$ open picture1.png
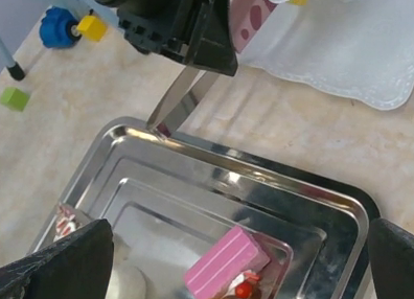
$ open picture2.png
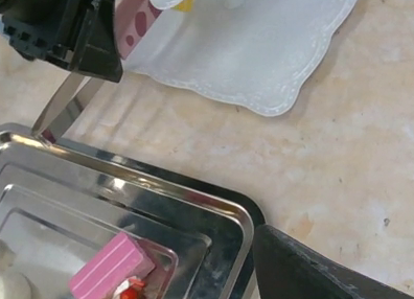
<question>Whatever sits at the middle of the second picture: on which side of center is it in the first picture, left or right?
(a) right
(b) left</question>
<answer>(a) right</answer>
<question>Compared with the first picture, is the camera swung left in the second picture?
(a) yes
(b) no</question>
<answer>(b) no</answer>
